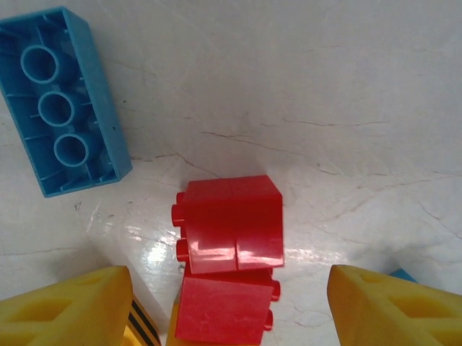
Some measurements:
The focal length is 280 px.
<question>When the blue lego @ (53, 83) is pulled away from the red lego @ (225, 305), which side of the blue lego @ (53, 83) goes last, right or left?</question>
<answer>right</answer>
<question>To pass between the blue lego @ (53, 83) and the red lego @ (225, 305) without going around either, which side of the blue lego @ (53, 83) should the fingers skim past, left or right?</question>
<answer>right</answer>
<question>Suppose the image is a map with north at the top. Is the blue lego @ (53, 83) north of the red lego @ (225, 305)?</question>
<answer>yes</answer>
